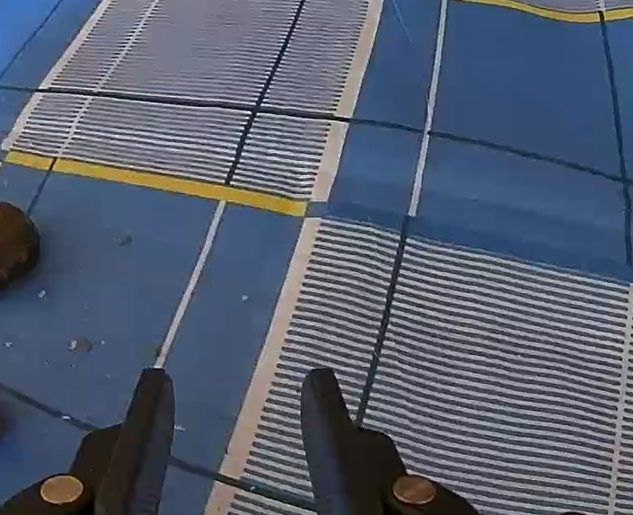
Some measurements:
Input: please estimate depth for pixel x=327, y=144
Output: 23.8 centimeters
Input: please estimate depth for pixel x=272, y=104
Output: 25.3 centimeters
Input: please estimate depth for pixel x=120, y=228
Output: 22.9 centimeters
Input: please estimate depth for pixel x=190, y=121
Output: 25.3 centimeters
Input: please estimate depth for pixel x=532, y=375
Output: 18.4 centimeters
